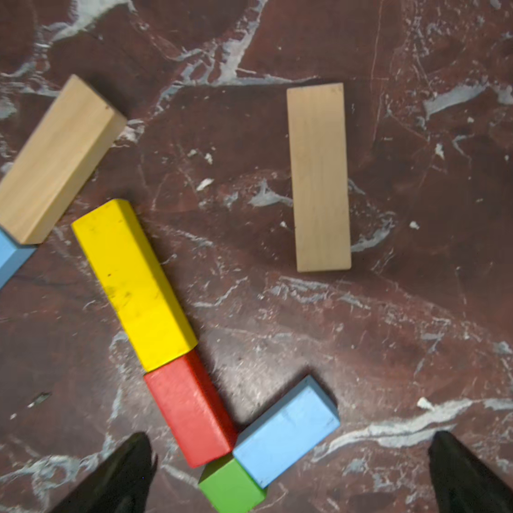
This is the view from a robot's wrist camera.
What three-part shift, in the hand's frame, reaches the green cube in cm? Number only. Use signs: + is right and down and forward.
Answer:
(-3.5, +10.4, +4.8)
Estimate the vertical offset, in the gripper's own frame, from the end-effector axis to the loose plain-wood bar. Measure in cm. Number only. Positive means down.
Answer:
-5.5
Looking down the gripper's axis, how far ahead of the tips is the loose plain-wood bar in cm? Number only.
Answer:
10.6
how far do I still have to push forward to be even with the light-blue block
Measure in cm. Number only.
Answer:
5.9
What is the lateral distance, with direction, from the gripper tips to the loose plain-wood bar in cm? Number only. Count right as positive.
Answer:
+1.5
